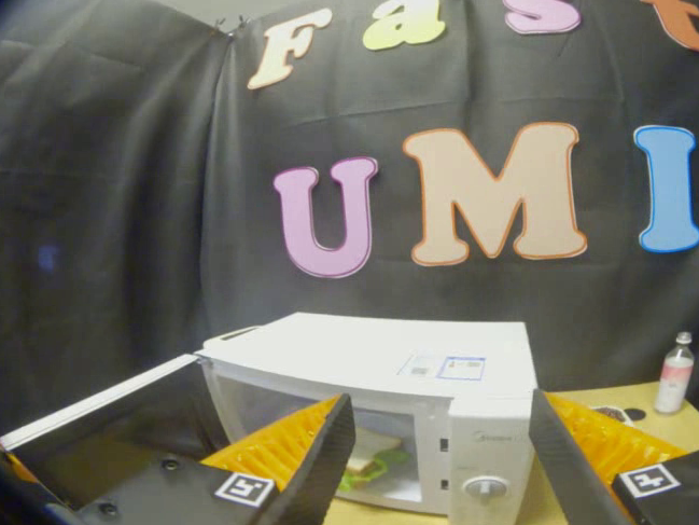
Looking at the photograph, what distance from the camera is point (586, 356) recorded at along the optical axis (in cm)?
60.2

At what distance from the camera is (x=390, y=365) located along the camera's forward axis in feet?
1.239

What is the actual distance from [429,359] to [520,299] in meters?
0.384

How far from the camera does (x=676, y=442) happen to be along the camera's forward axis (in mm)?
308

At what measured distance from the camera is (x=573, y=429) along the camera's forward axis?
9.4cm

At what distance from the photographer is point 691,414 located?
1.164 ft

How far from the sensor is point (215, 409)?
0.436 meters

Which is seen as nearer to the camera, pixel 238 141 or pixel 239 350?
pixel 239 350

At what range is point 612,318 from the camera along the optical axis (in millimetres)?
569

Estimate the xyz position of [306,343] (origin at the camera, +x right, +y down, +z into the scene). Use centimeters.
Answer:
(-6.6, 13.0, 48.5)

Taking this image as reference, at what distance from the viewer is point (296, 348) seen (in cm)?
46.1

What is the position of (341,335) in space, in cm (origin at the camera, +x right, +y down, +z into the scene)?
(-1.4, 12.4, 51.1)

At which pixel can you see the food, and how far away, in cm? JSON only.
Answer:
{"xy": [377, 469], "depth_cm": 39.6}

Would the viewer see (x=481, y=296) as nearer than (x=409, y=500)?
No

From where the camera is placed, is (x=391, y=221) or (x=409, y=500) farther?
(x=391, y=221)

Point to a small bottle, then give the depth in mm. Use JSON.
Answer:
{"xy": [675, 373], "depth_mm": 392}

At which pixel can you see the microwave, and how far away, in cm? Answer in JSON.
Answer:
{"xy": [436, 396], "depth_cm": 29.2}

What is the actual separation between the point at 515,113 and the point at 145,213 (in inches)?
40.44

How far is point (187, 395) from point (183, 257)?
2.227 ft
